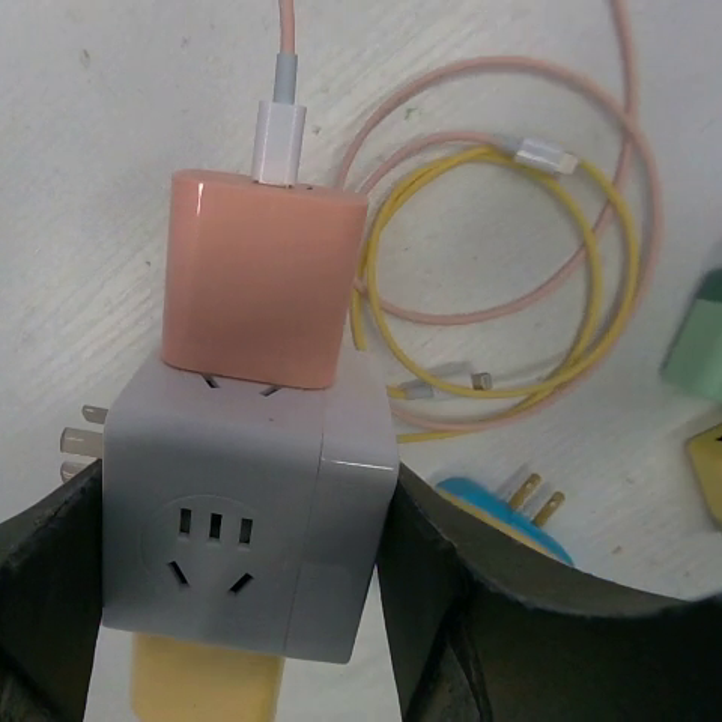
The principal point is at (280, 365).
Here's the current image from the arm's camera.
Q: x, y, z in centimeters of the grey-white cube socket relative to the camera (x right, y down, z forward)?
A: (-0.6, 2.5, 11.6)
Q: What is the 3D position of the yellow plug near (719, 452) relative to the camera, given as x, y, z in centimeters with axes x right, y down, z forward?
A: (15.8, 3.1, 20.8)
